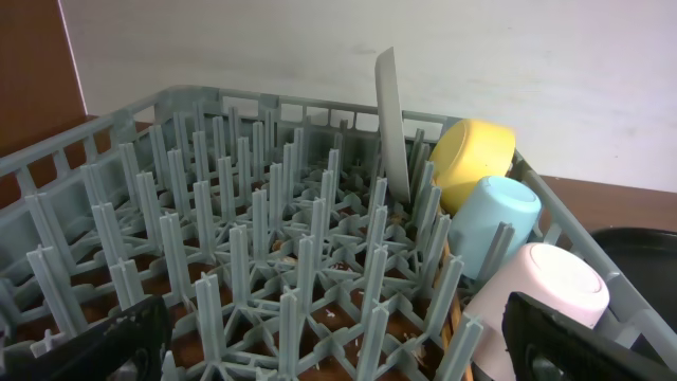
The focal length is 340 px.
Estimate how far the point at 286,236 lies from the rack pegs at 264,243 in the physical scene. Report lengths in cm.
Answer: 5.2 centimetres.
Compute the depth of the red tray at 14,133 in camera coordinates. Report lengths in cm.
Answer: Not in frame.
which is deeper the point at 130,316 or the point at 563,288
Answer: The point at 563,288.
